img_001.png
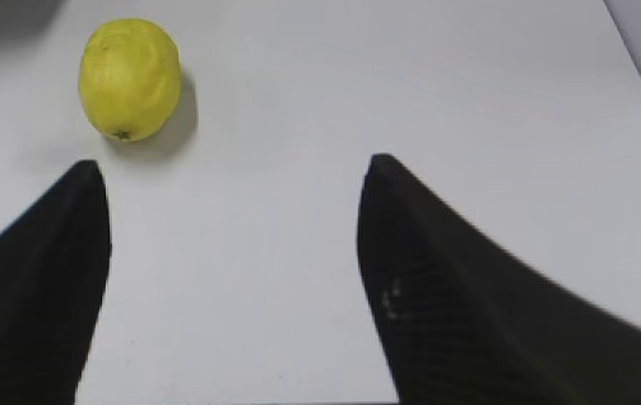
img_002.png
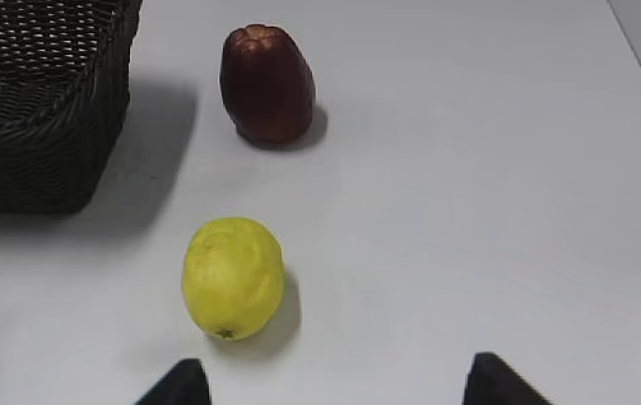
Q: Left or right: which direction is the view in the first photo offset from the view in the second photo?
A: Right.
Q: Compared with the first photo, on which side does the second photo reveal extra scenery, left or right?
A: Left.
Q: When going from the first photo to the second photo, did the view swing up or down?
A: Up.
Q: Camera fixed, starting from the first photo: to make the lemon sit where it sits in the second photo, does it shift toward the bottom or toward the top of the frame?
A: Toward the bottom.
